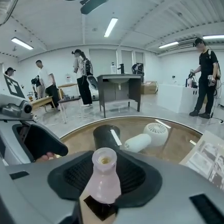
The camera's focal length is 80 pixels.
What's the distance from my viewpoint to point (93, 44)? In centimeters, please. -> That's 327.4 centimeters.
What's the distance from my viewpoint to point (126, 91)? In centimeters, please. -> That's 187.5 centimeters.
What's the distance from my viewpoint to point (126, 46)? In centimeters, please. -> That's 377.4 centimeters.
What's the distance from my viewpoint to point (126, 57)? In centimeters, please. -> That's 414.1 centimeters.
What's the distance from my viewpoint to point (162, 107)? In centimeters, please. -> That's 182.8 centimeters.
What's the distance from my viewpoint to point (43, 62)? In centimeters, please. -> That's 269.8 centimeters.
